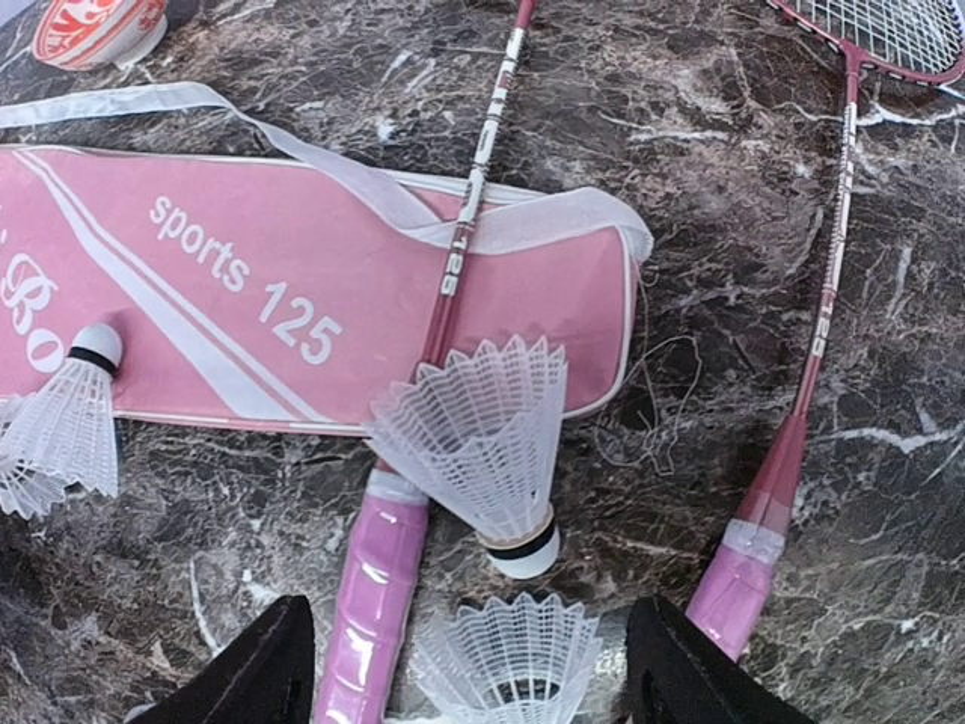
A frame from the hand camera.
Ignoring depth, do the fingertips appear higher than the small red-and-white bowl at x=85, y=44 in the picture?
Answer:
No.
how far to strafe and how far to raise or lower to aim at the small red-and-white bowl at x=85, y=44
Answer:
22.9 centimeters to the left, 16.9 centimeters up.
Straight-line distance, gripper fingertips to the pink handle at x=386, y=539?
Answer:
About 8.1 centimeters.
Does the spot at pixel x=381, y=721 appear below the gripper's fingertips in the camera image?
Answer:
Yes.
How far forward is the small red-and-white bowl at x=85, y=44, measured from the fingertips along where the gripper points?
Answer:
About 20.5 centimeters.
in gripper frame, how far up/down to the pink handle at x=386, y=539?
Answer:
4.0 centimeters down.
